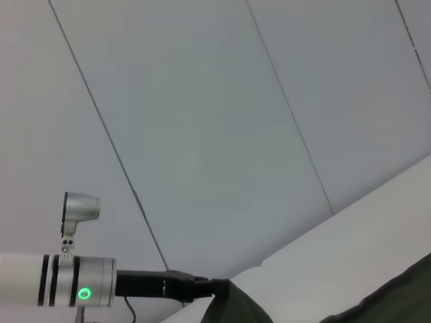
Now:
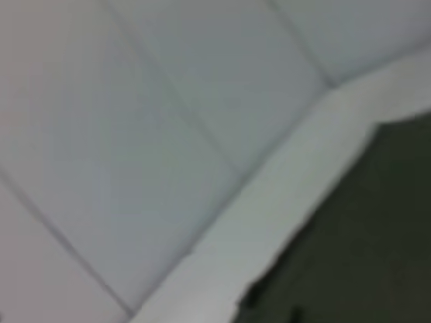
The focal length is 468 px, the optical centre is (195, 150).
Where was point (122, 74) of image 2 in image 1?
[223, 62]
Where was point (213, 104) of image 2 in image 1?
[305, 117]
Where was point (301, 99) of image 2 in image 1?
[399, 138]
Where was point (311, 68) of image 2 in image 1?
[417, 108]
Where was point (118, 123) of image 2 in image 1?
[206, 109]
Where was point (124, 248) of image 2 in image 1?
[178, 234]
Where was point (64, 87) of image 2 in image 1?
[165, 60]
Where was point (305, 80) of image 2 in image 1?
[408, 119]
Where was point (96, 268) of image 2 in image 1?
[147, 245]
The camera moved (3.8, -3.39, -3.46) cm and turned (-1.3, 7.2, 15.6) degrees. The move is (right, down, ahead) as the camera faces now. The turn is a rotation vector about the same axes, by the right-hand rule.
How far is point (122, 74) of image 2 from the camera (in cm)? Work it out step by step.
Same point in image 1: (223, 62)
Lens distortion: small
Corrected for the turn = (223, 62) rotated by (1.3, -7.2, -15.6) degrees = (138, 54)
Disparity in y = 54 - 74 = -20 px
Pixels from centre = 54 - 150 = -96 px
Depth = (focal length * move down - pixels from centre * move ahead) / disparity = (468 * (-3.39) - (-96) * (-3.46)) / (-20) = (-1586.52 - 332.16) / (-20) = -1918.68 / (-20) = 95.9 cm
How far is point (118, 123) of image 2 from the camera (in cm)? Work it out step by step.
Same point in image 1: (206, 109)
Lens distortion: small
Corrected for the turn = (206, 109) rotated by (1.3, -7.2, -15.6) degrees = (135, 105)
Disparity in y = 105 - 123 = -18 px
Pixels from centre = 105 - 150 = -45 px
Depth = (focal length * move down - pixels from centre * move ahead) / disparity = (468 * (-3.39) - (-45) * (-3.46)) / (-18) = (-1586.52 - 155.7) / (-18) = -1742.22 / (-18) = 96.8 cm
